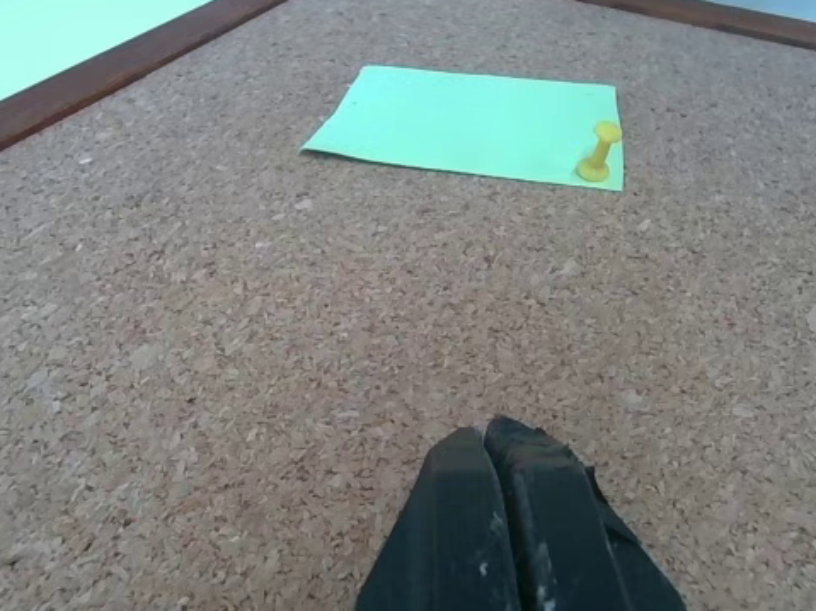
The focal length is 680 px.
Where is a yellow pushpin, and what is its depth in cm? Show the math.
Pixel: (600, 150)
Edge pixels: (587, 181), (614, 122)
Size in pixels = sqrt((614 - 587)^2 + (181 - 122)^2) = 65 px
Real size: about 1.6 cm
Distance from the camera = focal length * real size / size in pixels = 680 * 1.6 / 65 = 16.7 cm
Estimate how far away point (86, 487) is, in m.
0.10
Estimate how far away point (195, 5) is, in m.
0.23
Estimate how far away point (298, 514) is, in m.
0.10
